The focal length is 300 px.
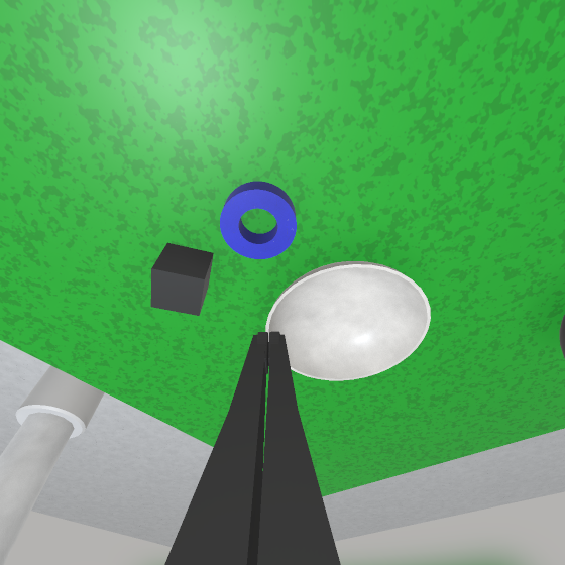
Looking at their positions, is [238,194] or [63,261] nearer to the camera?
[238,194]

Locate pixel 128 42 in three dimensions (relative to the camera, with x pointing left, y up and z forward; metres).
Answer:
(0.097, 0.151, 0.188)

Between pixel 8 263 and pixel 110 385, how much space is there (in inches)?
7.85

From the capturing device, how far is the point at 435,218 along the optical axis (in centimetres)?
26.2

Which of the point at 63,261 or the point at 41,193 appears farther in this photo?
the point at 63,261

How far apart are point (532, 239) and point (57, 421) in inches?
23.50

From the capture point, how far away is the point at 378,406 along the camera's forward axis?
43.9 centimetres

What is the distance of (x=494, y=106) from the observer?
21.1 cm

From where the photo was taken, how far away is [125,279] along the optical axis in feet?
0.980

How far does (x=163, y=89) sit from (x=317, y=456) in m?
0.573

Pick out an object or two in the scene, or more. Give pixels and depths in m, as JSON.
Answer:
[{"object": "bowl", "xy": [350, 320], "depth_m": 0.329}, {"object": "cube", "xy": [181, 278], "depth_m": 0.246}]

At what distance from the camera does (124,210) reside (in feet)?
0.836

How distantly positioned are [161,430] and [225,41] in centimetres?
256.9

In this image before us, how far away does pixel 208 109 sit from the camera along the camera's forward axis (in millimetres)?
211

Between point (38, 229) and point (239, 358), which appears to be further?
point (239, 358)

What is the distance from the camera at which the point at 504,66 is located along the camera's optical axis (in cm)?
19.7

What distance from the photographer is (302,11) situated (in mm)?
180

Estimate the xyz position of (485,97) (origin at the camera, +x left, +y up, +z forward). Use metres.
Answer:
(-0.141, 0.129, 0.207)
